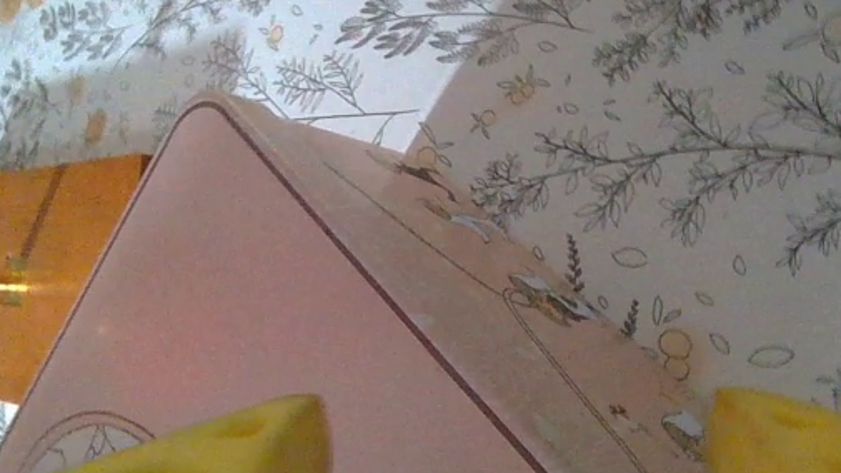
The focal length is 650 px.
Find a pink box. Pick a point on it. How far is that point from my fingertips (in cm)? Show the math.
Where the fingertips would meet: pixel (517, 422), depth ~ 9.3 cm
Pink box: pixel (283, 258), depth ~ 13.7 cm
Ahead = object depth - fingertip depth = 13.7 - 9.3 = 4.4 cm
Right of the fingertips ~ -4.9 cm
Down from the fingertips ~ -1.8 cm
Straight-line distance = sqrt(ahead**2 + right**2 + down**2) = sqrt(4.4**2 + (-4.9)**2 + (-1.8)**2) = 6.8 cm
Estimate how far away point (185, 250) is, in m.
0.154
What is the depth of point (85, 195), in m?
0.316
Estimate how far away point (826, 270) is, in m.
0.161
